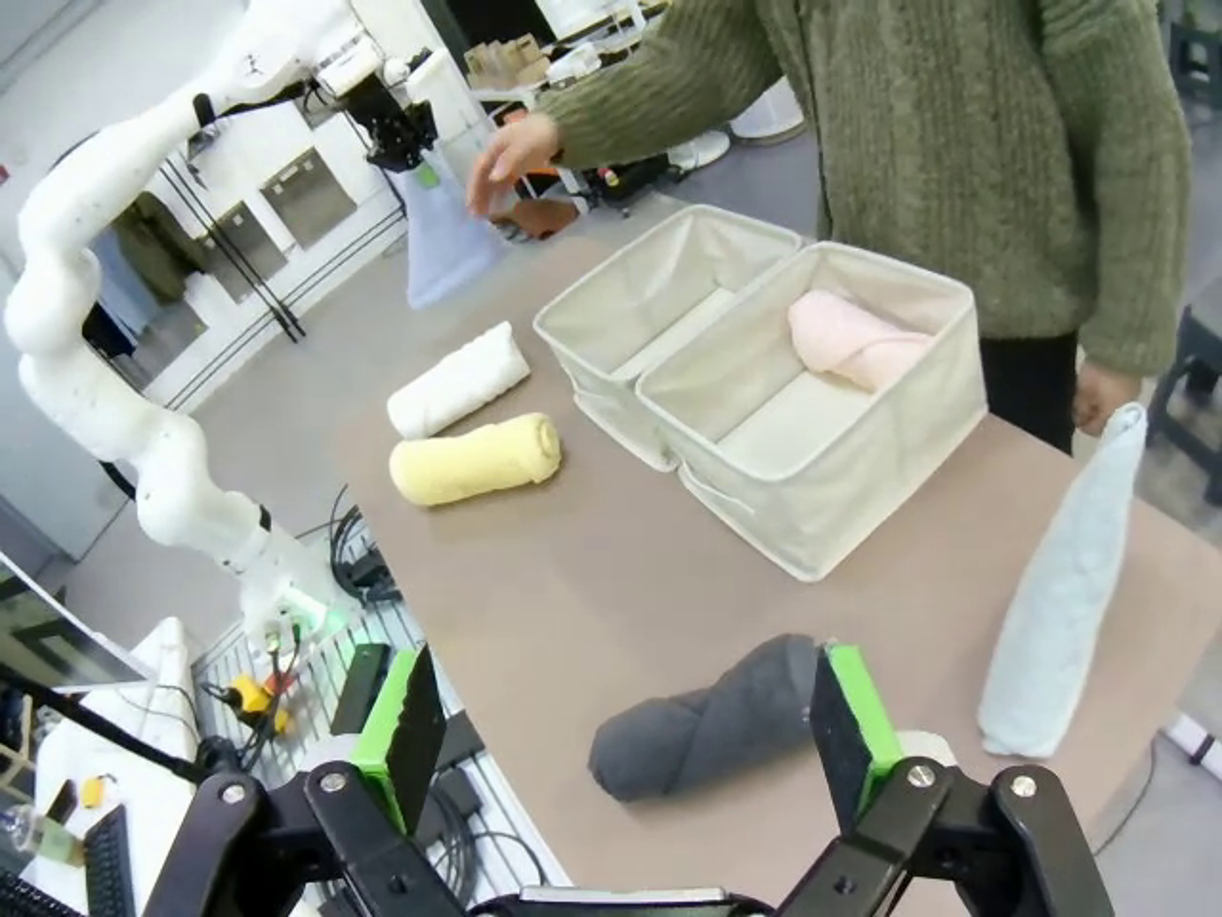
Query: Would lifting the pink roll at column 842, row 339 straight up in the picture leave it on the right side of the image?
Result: yes
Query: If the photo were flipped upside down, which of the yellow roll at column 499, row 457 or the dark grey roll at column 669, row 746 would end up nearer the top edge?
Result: the dark grey roll
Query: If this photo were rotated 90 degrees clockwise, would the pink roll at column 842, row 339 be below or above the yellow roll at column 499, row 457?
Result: below
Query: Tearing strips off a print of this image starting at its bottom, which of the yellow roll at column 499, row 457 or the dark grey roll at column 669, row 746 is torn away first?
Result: the dark grey roll
